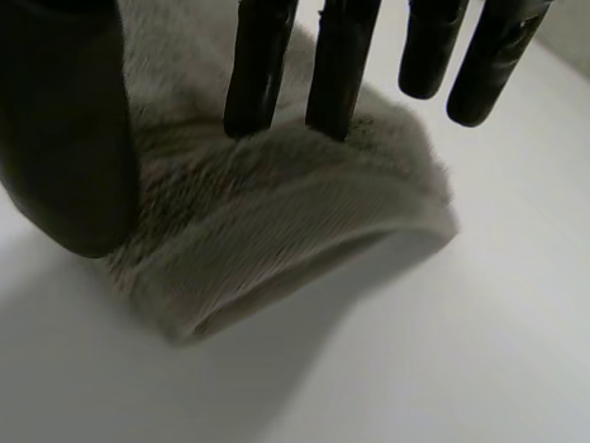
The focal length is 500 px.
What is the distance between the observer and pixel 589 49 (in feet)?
2.07

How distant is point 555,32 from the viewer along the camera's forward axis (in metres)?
0.64

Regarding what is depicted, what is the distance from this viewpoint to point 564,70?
61.8 centimetres

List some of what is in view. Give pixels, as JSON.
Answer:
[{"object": "towel", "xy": [276, 222]}]

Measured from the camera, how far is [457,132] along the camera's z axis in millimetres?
368

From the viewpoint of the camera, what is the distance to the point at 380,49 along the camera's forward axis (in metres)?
0.42
